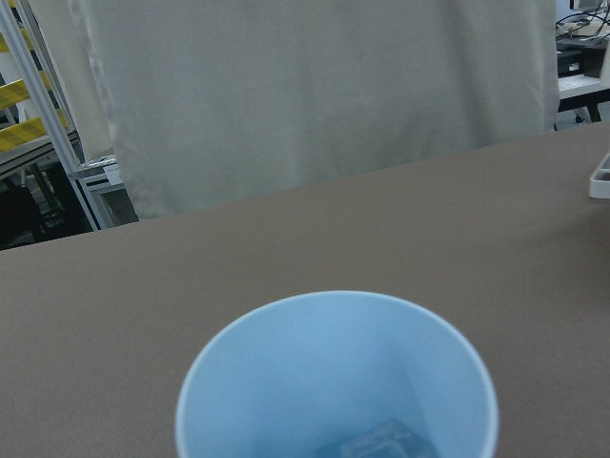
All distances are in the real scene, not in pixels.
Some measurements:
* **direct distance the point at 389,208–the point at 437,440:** 0.268 m
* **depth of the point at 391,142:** 1.071 m
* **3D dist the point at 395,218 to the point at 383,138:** 0.730 m
